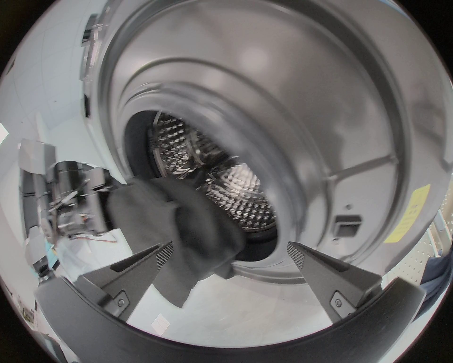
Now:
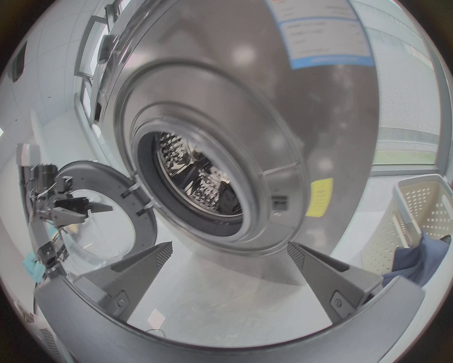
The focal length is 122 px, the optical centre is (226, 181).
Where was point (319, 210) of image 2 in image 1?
[400, 234]
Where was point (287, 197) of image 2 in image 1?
[361, 218]
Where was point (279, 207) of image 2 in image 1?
[345, 232]
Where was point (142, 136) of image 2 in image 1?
[124, 125]
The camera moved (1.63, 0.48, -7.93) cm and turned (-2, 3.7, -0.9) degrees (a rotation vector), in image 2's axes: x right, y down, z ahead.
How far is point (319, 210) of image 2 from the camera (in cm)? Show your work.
Match in image 1: (400, 234)
Lens distortion: too large to triangulate
Estimated depth ≈ 12.1 cm
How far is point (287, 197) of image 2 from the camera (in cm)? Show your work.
Match in image 1: (361, 218)
Lens distortion: too large to triangulate
Estimated depth ≈ 14.0 cm
